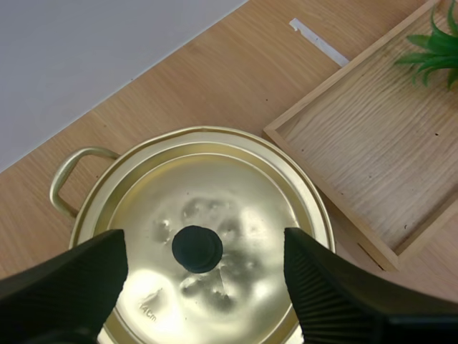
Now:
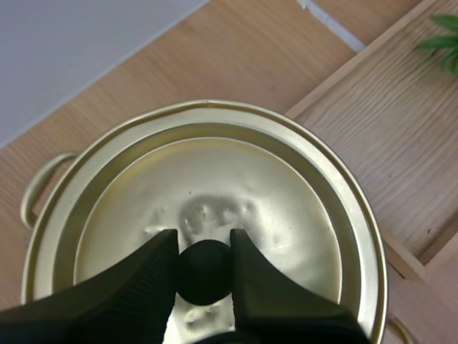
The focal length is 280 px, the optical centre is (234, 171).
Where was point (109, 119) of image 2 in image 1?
[124, 126]
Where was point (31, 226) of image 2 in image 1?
[57, 204]
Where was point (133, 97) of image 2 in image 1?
[144, 107]
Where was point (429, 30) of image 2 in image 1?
[408, 48]
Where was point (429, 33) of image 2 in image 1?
[408, 50]
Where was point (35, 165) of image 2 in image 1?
[60, 165]
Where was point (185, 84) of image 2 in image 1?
[190, 96]
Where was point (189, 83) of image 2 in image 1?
[193, 95]
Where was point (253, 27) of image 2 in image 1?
[251, 47]
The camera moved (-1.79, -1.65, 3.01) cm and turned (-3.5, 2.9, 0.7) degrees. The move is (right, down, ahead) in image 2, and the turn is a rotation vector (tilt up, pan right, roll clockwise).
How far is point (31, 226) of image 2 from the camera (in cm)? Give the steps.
In image 1: (57, 204)
Lens distortion: small
Corrected for the turn = (57, 204) rotated by (3.5, -2.9, -0.7) degrees = (38, 190)
Disparity in y = 190 - 226 = -36 px
Pixels from centre = 190 - 171 = 19 px
Depth = (focal length × move down - pixels from centre × move ahead) / disparity = (280 × (-1.65) - 19 × 3.01) / (-36) = (-462 - 57.19) / (-36) = -519.19 / (-36) = 14.4 cm
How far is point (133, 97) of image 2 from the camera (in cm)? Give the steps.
In image 1: (144, 107)
Lens distortion: small
Corrected for the turn = (144, 107) rotated by (3.5, -2.9, -0.7) degrees = (126, 89)
Disparity in y = 89 - 97 = -8 px, too small to triangulate
Depth by eye ≈ 25.6 cm
